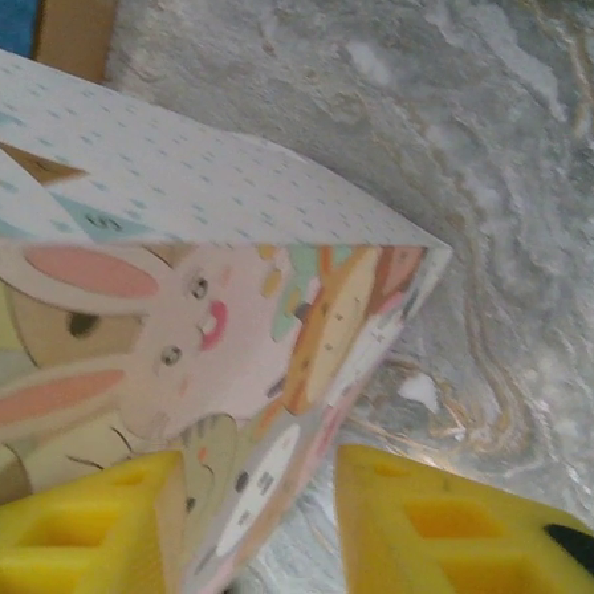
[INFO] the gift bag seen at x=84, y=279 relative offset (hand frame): 23 mm left; 43 mm up; 10 mm back
